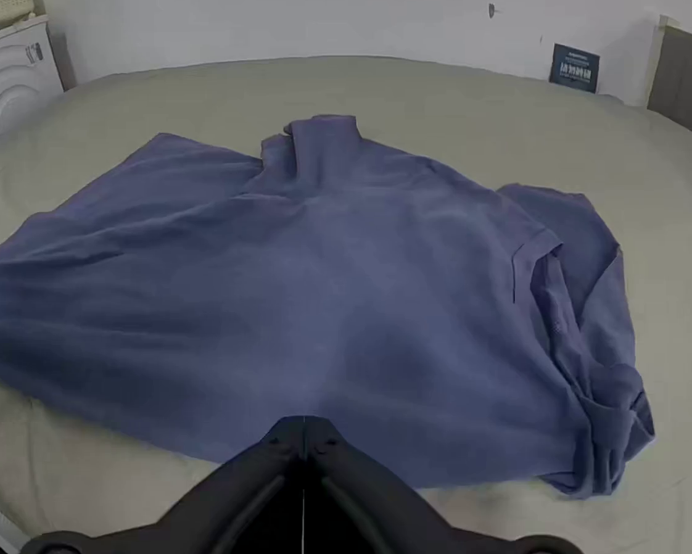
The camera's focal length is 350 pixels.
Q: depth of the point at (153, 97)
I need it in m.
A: 0.646
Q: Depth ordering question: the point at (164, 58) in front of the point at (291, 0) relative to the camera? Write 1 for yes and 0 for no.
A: 0
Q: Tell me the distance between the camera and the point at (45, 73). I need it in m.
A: 0.837
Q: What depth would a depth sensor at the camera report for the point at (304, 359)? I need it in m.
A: 0.201
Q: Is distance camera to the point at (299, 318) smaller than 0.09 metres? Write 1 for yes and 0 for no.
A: 0
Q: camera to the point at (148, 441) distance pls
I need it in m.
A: 0.164
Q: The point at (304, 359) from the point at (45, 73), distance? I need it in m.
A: 1.510
